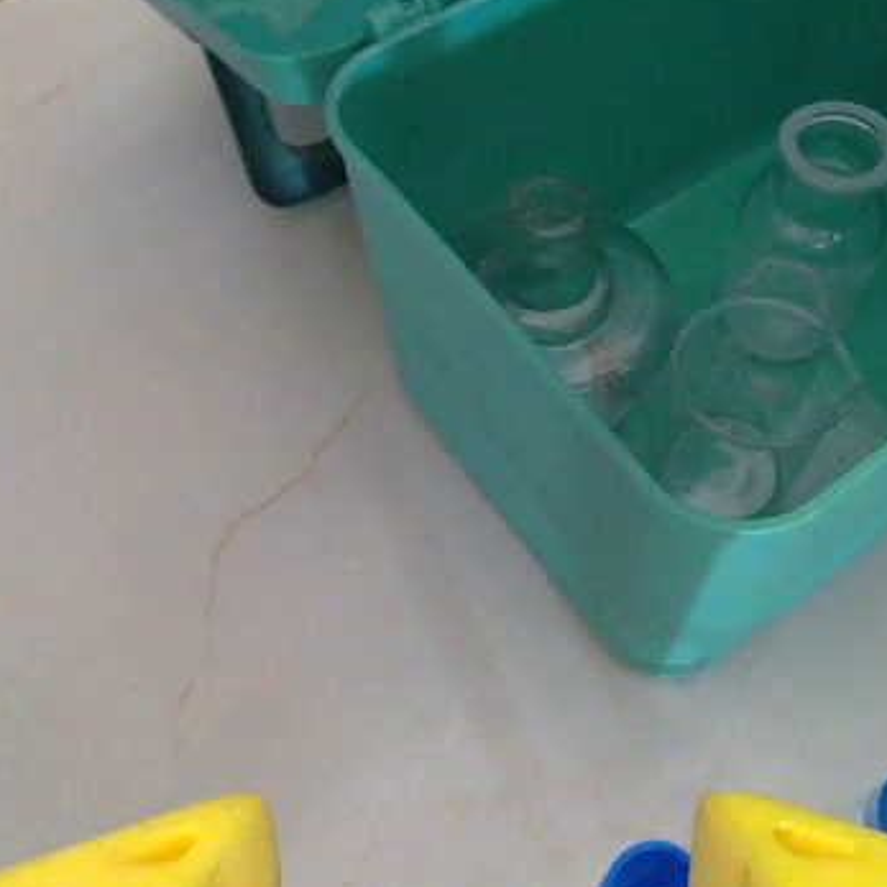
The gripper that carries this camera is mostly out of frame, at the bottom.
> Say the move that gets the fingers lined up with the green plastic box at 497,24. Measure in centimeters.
0.5 cm to the right and 6.4 cm up.
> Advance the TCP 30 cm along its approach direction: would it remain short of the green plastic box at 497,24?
Nope.
